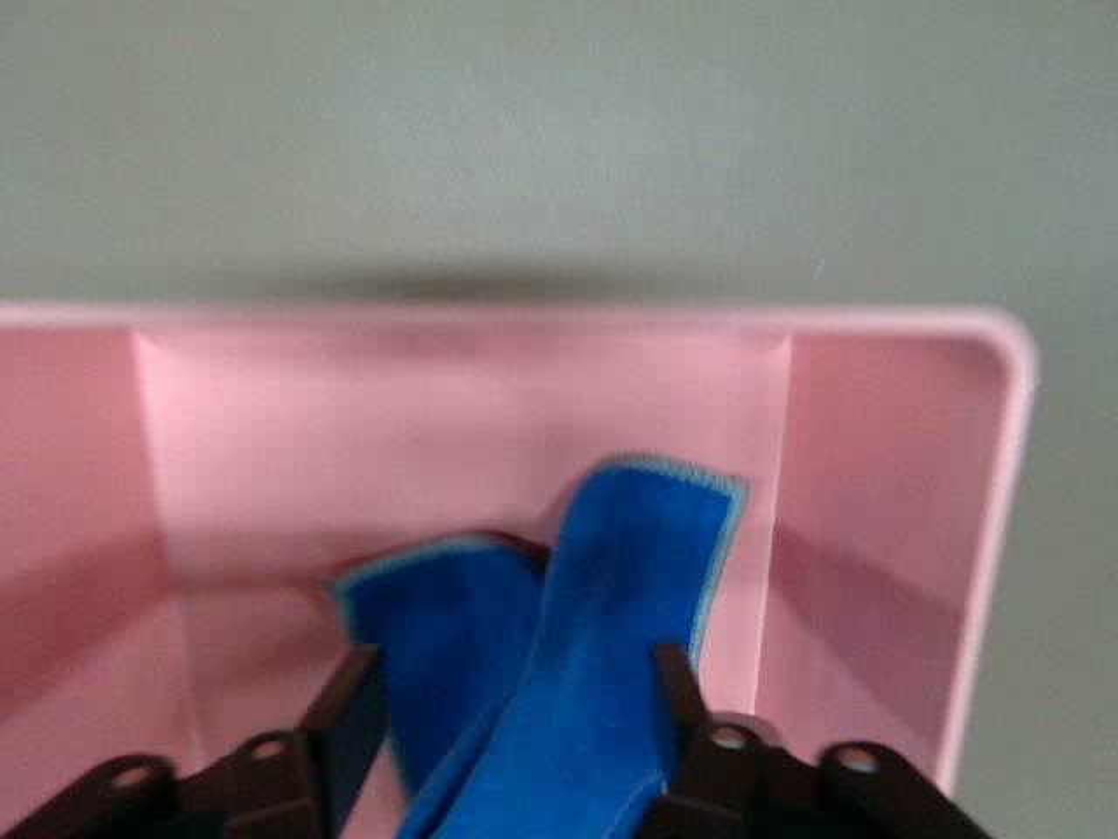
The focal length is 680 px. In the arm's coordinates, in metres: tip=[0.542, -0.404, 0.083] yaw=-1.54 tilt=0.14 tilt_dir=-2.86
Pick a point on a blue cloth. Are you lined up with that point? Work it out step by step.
Blue cloth: pixel (568, 768)
Going straight down, the gripper lands at: (523, 522)
Offset right in the image ~ 0.012 m
Offset up in the image ~ -0.037 m
Image right, in the arm's axes = (cos(yaw), sin(yaw)) = (cos(-1.54), sin(-1.54)) = (0.031, -1.000)
Image up, in the arm's axes = (-sin(yaw), cos(yaw)) = (1.000, 0.031)
Move = offset right * image right + offset up * image up = 0.012 * (0.031, -1.000) + (-0.037) * (1.000, 0.031) = (-0.037, -0.013) m
Goal = tip + move = (0.542, -0.404) + (-0.037, -0.013) = (0.505, -0.417) m
Length of the move = sqrt((-0.037)**2 + (-0.013)**2) = 0.039 m
Lined up (within 0.02 m)? 0.039 >= 0.02, so no
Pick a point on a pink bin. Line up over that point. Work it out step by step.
Pink bin: pixel (203, 458)
Going straight down, the gripper lands at: (523, 522)
Offset right in the image ~ -0.112 m
Offset up in the image ~ 0.028 m
Image right, in the arm's axes = (cos(yaw), sin(yaw)) = (cos(-1.54), sin(-1.54)) = (0.031, -1.000)
Image up, in the arm's axes = (-sin(yaw), cos(yaw)) = (1.000, 0.031)
Move = offset right * image right + offset up * image up = -0.112 * (0.031, -1.000) + 0.028 * (1.000, 0.031) = (0.025, 0.113) m
Goal = tip + move = (0.542, -0.404) + (0.025, 0.113) = (0.567, -0.291) m
Length of the move = sqrt(0.025**2 + 0.113**2) = 0.116 m
Lined up before the move (within 0.02 m)? 0.116 >= 0.02, so no
